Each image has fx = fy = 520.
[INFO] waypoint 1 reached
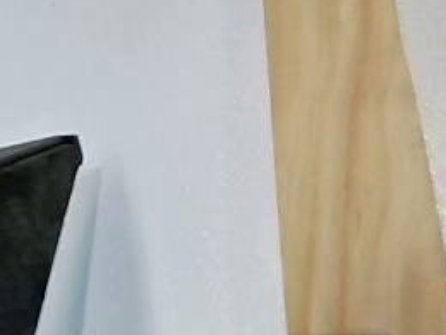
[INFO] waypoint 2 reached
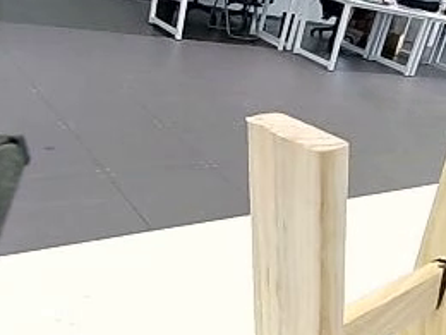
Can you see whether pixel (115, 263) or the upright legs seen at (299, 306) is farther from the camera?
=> Pixel (115, 263).
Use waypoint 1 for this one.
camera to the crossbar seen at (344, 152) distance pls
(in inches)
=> 3.9 inches.
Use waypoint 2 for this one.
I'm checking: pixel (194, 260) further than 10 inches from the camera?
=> Yes.
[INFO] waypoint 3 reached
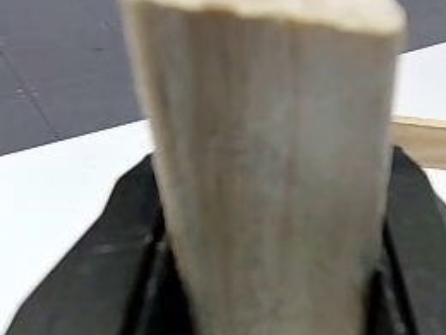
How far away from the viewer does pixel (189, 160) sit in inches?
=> 2.2 inches.
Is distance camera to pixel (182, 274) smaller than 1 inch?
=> No.
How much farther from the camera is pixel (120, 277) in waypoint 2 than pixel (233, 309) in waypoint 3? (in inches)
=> 15.7 inches.
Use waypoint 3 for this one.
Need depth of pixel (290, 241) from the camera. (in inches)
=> 2.3 inches.
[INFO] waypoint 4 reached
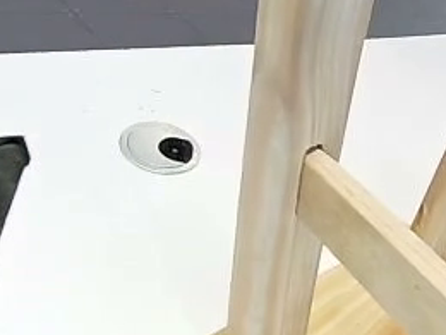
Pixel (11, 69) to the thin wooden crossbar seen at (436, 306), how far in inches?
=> 14.4 inches.
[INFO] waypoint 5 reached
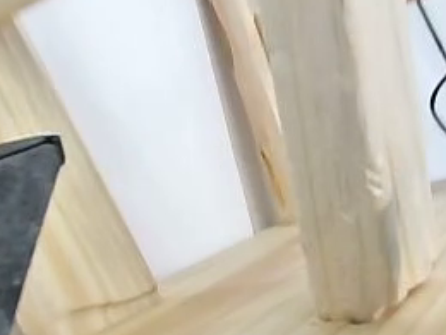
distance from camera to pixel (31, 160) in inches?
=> 4.1 inches.
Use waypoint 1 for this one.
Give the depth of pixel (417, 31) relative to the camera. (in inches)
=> 4.3 inches.
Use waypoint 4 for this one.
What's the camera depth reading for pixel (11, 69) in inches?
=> 16.4 inches.
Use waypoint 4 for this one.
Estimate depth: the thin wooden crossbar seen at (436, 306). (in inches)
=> 5.6 inches.
